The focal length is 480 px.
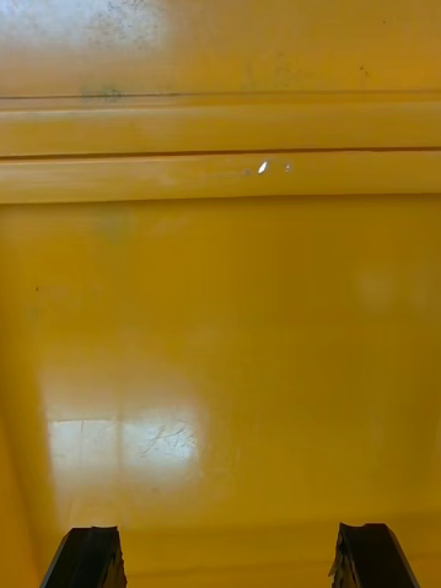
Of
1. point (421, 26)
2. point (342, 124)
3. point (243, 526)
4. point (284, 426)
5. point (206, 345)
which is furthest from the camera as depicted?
point (243, 526)

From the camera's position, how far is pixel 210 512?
0.31 meters

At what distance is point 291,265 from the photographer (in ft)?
0.83

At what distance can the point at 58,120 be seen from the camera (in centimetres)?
16.6

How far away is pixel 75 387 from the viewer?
0.28m

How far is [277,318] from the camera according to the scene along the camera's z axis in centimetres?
26.4

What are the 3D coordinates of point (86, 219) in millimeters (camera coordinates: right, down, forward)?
(-66, -37, 241)

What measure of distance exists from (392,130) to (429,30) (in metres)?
0.08

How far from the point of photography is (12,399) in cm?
27.8

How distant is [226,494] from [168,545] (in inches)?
2.38

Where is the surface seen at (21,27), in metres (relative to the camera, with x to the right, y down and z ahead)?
(-0.085, -0.114, 0.211)

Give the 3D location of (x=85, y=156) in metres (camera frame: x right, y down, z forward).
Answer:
(-0.048, -0.048, 0.173)

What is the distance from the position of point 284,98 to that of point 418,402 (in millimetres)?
190

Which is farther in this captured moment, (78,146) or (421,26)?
(421,26)

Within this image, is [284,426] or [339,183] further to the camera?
[284,426]

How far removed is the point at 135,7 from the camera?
0.21 meters

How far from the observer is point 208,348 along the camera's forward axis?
0.882ft

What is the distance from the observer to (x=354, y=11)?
0.697 ft

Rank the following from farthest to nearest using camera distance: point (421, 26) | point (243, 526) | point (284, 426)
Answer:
point (243, 526), point (284, 426), point (421, 26)

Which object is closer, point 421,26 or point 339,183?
point 339,183

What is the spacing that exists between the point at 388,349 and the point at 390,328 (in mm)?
13

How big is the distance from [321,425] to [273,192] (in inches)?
6.65

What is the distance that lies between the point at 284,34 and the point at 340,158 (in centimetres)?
8.0
